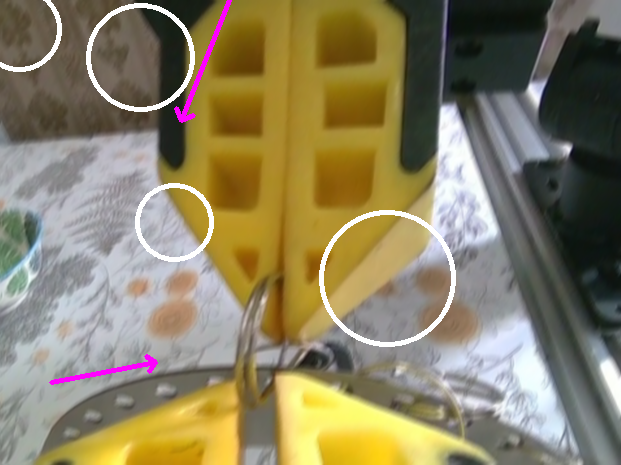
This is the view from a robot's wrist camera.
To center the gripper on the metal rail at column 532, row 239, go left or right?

Right!

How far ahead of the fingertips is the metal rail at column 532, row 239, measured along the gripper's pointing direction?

Close to 280 millimetres.

